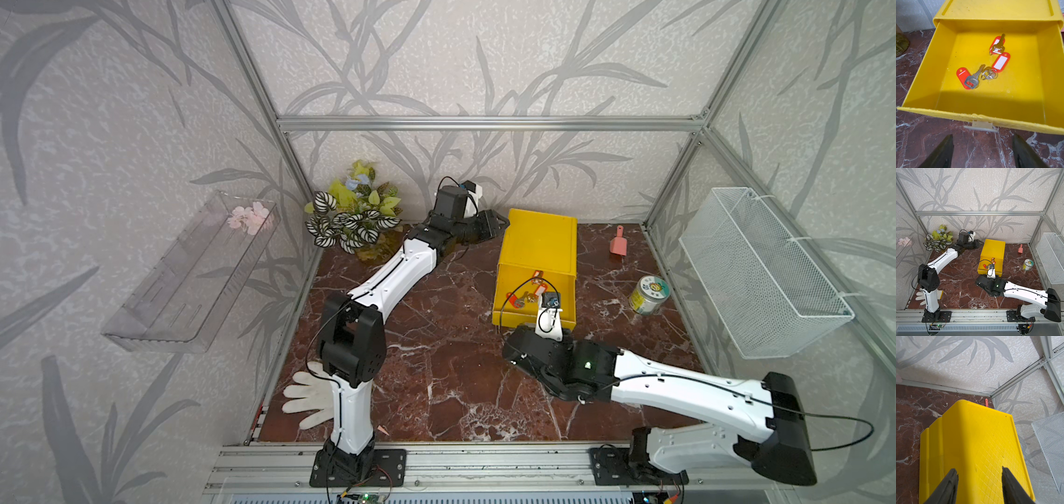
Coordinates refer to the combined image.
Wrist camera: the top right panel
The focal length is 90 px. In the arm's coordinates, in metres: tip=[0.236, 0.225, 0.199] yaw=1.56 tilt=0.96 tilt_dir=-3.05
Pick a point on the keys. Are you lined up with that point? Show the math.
Keys: pixel (967, 79)
Spot straight below the gripper: (993, 138)
Offset right in the image ~ -0.034 m
Offset up in the image ~ 0.090 m
Image right, in the arm's axes = (cos(yaw), sin(yaw)) = (cos(1.56), sin(1.56)) = (0.011, 1.000)
Image up, in the arm's axes = (-sin(yaw), cos(yaw)) = (-1.000, 0.011)
Move = offset right * image right + offset up * image up = -0.034 * (0.011, 1.000) + 0.090 * (-1.000, 0.011) = (-0.090, -0.033) m
Goal = tip + move = (0.236, 0.225) + (-0.090, -0.033) = (0.146, 0.192) m
Length of the move = sqrt((-0.090)**2 + (-0.033)**2) = 0.096 m
Lined up (within 0.02 m)? 0.096 >= 0.02, so no
